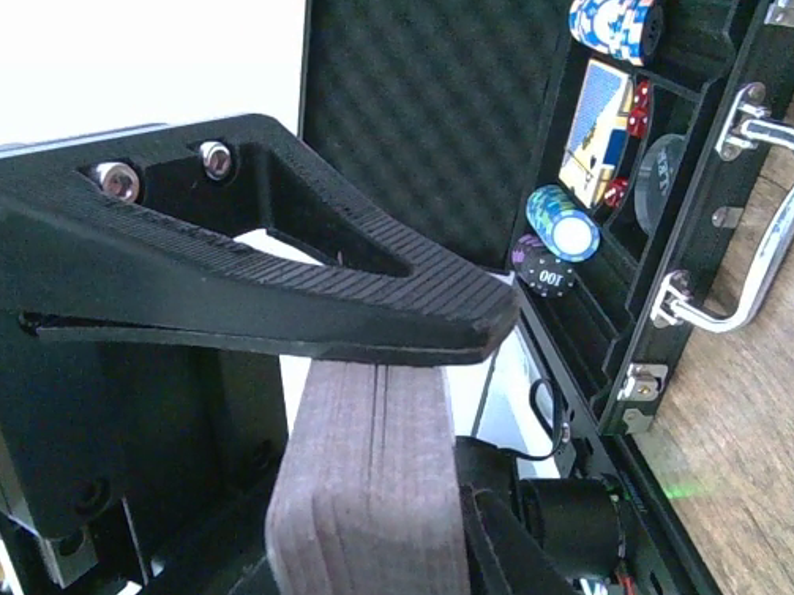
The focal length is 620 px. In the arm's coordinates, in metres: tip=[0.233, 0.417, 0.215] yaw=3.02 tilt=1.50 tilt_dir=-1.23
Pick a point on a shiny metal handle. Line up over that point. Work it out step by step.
Shiny metal handle: pixel (747, 128)
Spot straight below the gripper: right of the image
Error right in the image ≈ -0.046 m
Error up in the image ≈ 0.201 m
Image right, in the arm's axes = (cos(yaw), sin(yaw)) = (cos(3.02), sin(3.02)) = (-0.993, 0.121)
Image up, in the arm's axes = (-sin(yaw), cos(yaw)) = (-0.121, -0.993)
Move = error right * image right + error up * image up = -0.046 * (-0.993, 0.121) + 0.201 * (-0.121, -0.993) = (0.021, -0.205) m
New position = tip + move = (0.233, 0.417) + (0.021, -0.205) = (0.254, 0.212) m
Length of the move = sqrt(0.021^2 + (-0.205)^2) = 0.206 m
Lined up before moving (within 0.02 m)? 0.206 >= 0.02, so no
